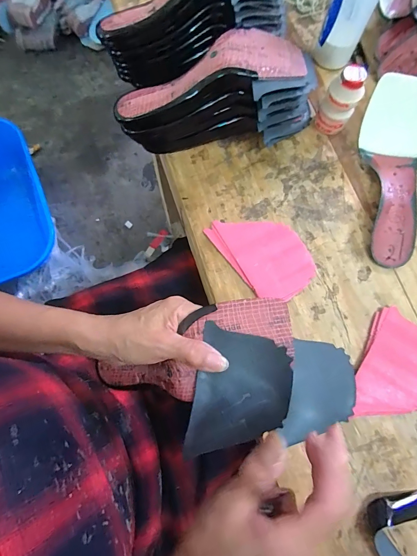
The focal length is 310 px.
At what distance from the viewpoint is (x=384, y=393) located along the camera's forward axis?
0.367 m

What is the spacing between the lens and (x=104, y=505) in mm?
220

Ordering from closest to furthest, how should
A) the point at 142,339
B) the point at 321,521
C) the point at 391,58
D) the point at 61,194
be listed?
the point at 321,521, the point at 142,339, the point at 391,58, the point at 61,194

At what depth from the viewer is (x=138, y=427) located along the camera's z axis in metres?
0.387

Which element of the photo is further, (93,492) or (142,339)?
(142,339)

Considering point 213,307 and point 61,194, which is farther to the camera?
point 61,194

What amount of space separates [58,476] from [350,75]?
1.655ft

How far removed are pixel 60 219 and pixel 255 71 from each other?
3.263 ft

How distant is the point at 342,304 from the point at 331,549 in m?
0.270

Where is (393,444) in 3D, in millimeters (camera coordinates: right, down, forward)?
(216, 194, 363)

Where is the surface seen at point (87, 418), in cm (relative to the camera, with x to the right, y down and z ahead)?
(-10.8, 12.5, 27.8)

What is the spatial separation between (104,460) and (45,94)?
4.740 feet

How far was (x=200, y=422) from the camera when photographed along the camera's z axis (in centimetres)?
28.6

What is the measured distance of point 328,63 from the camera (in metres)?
0.488

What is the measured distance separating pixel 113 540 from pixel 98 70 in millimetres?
1575

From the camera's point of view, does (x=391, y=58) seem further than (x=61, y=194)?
No

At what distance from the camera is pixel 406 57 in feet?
1.534

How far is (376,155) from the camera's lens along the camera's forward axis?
44.6 centimetres

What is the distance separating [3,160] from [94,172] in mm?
319

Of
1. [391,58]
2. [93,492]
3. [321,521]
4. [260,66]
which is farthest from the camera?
[391,58]

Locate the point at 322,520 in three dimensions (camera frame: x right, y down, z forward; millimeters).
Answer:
(72, 154, 197)

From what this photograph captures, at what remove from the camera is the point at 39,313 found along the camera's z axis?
0.961 ft

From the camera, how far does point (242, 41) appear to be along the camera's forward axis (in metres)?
0.359
